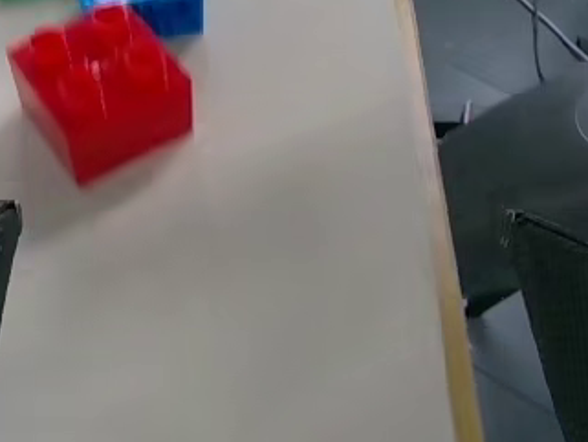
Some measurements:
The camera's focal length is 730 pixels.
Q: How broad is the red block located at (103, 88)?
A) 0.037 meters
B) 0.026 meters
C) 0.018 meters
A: A) 0.037 meters
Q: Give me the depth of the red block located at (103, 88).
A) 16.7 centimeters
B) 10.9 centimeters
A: A) 16.7 centimeters
